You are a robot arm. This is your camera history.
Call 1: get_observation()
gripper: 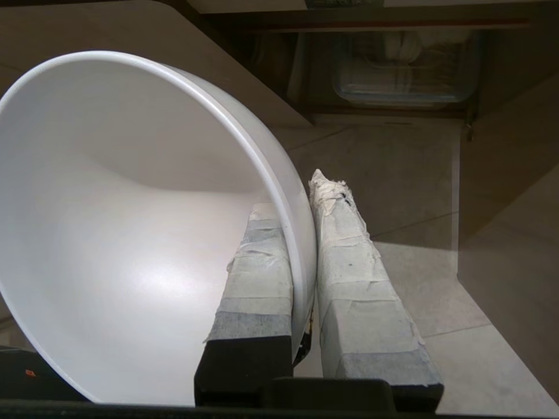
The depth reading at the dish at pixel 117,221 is 6 inches.
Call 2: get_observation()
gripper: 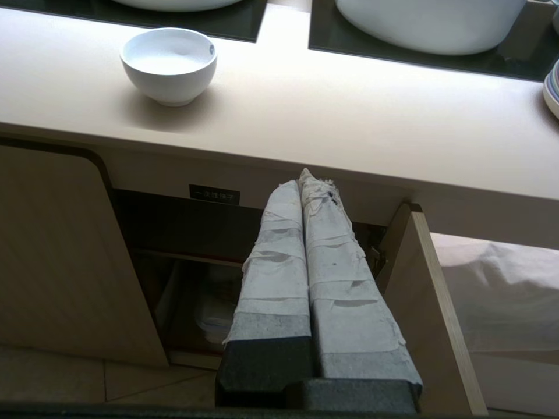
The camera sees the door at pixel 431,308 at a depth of 15 inches.
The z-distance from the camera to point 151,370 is 45 inches.
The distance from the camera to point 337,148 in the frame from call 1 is 44 inches.
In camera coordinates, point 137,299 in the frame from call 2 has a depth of 30 inches.
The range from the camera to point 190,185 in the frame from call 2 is 19 inches.
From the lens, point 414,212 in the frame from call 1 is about 42 inches away.
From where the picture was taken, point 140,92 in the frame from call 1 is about 5 inches away.
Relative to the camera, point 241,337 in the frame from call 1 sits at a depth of 3 inches.
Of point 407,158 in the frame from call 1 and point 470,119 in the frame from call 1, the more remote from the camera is point 407,158 in the frame from call 1.
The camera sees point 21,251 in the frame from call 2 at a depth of 25 inches.
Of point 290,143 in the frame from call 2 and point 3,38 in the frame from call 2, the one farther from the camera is point 3,38 in the frame from call 2.
